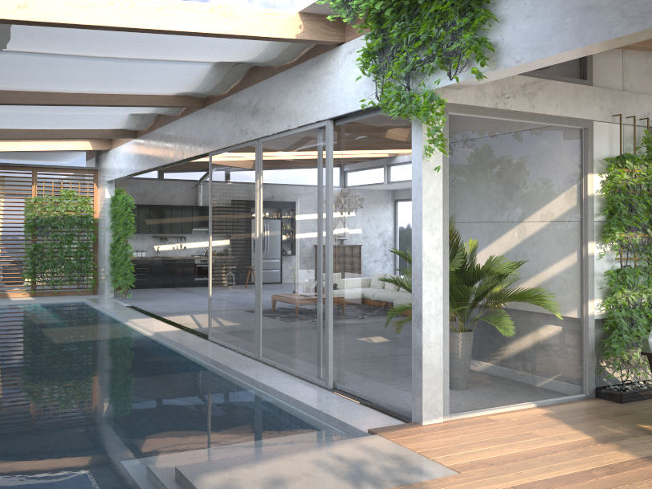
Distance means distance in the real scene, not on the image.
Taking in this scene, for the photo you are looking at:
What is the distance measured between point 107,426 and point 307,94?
3854mm

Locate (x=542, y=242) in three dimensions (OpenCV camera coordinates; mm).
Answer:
(1984, -22, 6488)

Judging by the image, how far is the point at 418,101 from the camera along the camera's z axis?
18.3 feet

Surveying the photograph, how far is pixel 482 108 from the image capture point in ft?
20.0

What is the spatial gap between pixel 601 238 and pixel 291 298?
333 centimetres

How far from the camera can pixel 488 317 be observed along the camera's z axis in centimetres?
619

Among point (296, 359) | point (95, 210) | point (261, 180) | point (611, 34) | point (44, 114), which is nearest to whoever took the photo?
point (611, 34)

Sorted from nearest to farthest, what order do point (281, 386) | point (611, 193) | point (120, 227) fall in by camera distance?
point (611, 193) < point (281, 386) < point (120, 227)

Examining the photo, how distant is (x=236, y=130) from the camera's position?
9.40 m

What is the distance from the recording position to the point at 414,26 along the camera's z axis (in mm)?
5703

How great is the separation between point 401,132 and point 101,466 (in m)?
3.57

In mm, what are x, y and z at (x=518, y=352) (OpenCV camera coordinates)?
(1728, 974, 6358)

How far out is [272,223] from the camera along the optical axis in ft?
27.6

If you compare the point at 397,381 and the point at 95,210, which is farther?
the point at 95,210

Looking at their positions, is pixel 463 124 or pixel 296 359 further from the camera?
pixel 296 359

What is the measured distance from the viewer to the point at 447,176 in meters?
5.91

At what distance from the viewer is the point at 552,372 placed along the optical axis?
6560 millimetres

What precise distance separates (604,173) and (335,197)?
264 centimetres

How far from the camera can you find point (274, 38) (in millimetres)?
6559

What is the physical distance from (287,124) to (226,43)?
46.8 inches

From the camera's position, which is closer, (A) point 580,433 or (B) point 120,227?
(A) point 580,433

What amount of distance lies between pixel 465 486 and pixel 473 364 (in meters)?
1.82

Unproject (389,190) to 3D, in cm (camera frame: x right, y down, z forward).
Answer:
(57, -48, 636)
